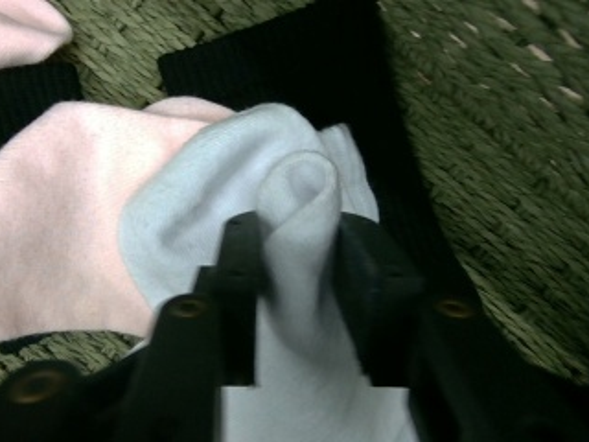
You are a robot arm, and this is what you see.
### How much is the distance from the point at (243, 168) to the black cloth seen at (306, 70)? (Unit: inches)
Roughly 2.1 inches

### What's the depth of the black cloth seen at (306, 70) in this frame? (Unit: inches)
Roughly 5.1 inches

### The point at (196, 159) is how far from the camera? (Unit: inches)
Roughly 3.5 inches

